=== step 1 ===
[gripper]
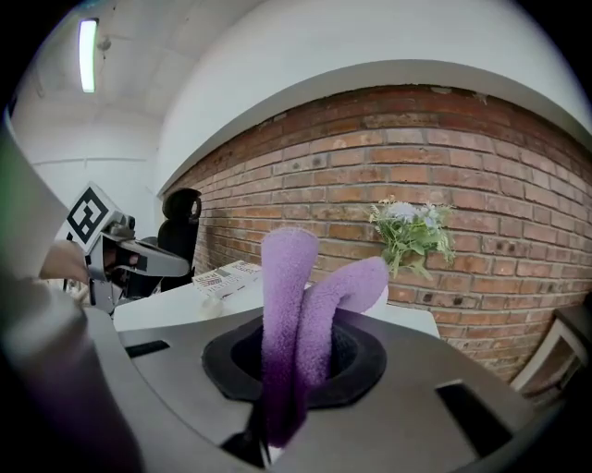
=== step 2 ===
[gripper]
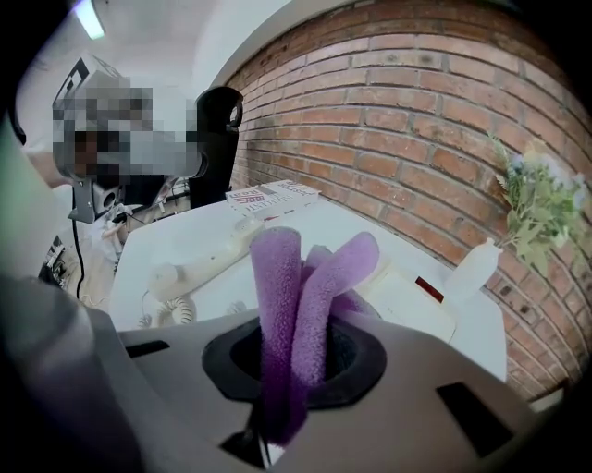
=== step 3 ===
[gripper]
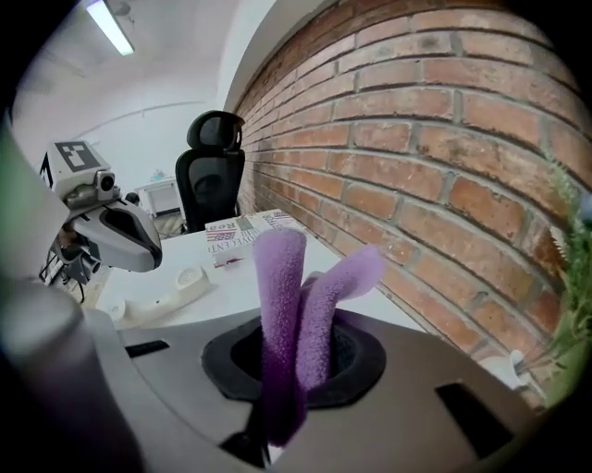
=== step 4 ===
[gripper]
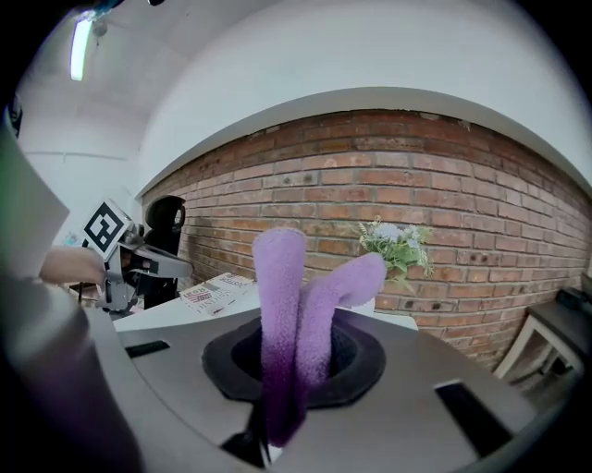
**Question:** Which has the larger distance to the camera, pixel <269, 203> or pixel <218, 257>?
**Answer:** pixel <218, 257>

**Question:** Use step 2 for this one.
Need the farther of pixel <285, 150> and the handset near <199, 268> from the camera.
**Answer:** pixel <285, 150>

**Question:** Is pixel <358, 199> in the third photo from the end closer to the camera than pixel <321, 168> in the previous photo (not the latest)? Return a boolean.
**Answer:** false

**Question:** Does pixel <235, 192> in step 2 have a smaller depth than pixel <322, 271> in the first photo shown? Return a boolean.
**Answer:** true

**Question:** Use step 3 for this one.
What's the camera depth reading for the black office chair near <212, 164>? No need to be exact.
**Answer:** 19 in

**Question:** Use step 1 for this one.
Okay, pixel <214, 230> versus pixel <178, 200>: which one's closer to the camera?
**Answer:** pixel <178, 200>

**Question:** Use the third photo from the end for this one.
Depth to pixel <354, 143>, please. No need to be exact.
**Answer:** 13 in

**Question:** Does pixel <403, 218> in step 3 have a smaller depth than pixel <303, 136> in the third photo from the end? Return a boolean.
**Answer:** true

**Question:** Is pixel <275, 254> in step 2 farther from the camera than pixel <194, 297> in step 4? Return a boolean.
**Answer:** false

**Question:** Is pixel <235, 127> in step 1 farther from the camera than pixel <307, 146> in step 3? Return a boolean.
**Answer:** true

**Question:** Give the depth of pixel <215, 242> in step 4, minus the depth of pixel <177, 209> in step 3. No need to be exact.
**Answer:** -67 in

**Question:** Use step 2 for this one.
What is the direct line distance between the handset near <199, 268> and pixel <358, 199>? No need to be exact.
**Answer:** 16 in

